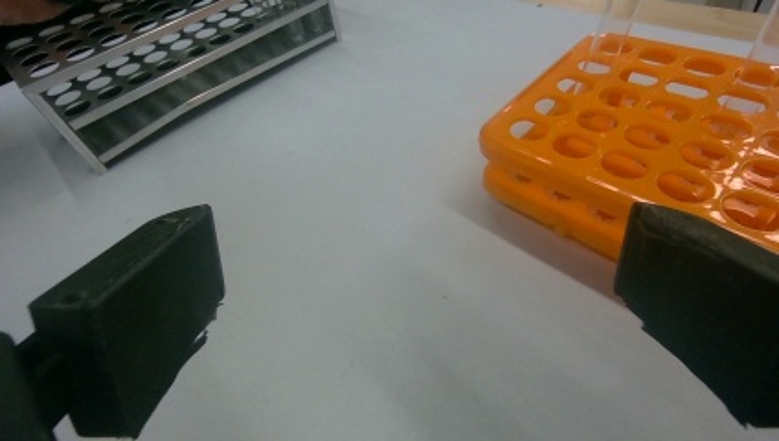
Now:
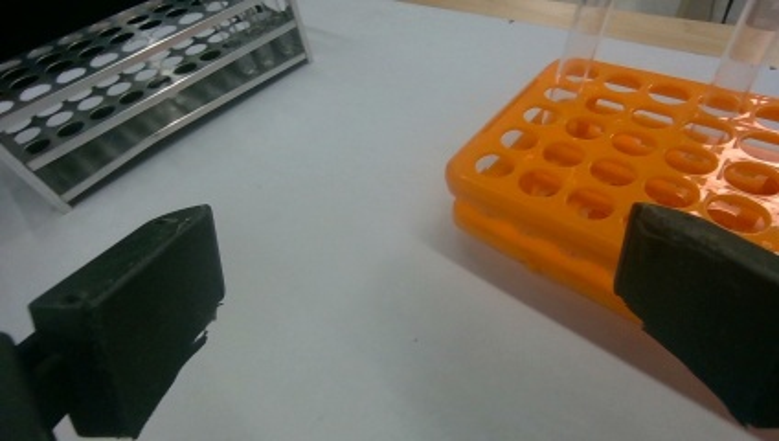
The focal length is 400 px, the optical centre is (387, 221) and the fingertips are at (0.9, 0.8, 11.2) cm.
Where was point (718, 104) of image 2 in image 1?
[753, 78]
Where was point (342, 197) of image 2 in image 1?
[372, 165]
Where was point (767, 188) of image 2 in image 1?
out of view
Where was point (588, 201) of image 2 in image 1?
[623, 162]
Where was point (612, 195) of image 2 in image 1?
[647, 157]
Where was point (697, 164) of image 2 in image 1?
[731, 137]
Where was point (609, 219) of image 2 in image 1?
[643, 179]
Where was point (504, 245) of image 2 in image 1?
[533, 209]
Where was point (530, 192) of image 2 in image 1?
[564, 153]
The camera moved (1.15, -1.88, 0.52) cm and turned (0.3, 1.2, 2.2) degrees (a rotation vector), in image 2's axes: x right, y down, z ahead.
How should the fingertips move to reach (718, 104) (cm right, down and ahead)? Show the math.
Same point in image 1: (753, 78)
Lens distortion: small
Corrected for the turn = (753, 78) rotated by (-0.3, -1.2, -2.2) degrees = (732, 69)
Parallax in y = 69 − 104 = -35 px
Pixels from centre = 69 − 221 = -152 px
Depth = (focal length × move down − pixels from centre × move ahead) / parallax = (400 × (-1.88) − (-152) × 0.52) / (-35) = (-752 − (-79.04)) / (-35) = -672.96 / (-35) = 19.2 cm
Right of the camera ≈ 16.1 cm
Down from the camera ≈ -5.7 cm
Offset = (right, down, depth) − fingertips = (16.1, -5.7, 19.2) − (0.9, 0.8, 11.2) = (15.2, -6.5, 8.0) cm
Would closing now pinch that exact spot? no
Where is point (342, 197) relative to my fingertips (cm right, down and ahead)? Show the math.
Same point in image 1: (372, 165)
Lens distortion: small
Corrected for the turn = (372, 165) rotated by (-0.3, -1.2, -2.2) degrees = (362, 168)
Parallax in y = 168 − 197 = -29 px
Pixels from centre = 168 − 221 = -53 px
Depth = (focal length × move down − pixels from centre × move ahead) / parallax = (400 × (-1.88) − (-53) × 0.52) / (-29) = (-752 − (-27.56)) / (-29) = -724.44 / (-29) = 25.0 cm
Right of the camera = (x − centre x) × depth / focal length = (342 − 387) × 25.0 / 400 = -2.8 cm
Down from the camera = (y − centre y) × depth / focal length = (197 − 221) × 25.0 / 400 = -1.5 cm
Offset = (right, down, depth) − fingertips = (-2.8, -1.5, 25.0) − (0.9, 0.8, 11.2) = (-3.7, -2.3, 13.8) cm
Would closing now pinch that exact spot? no
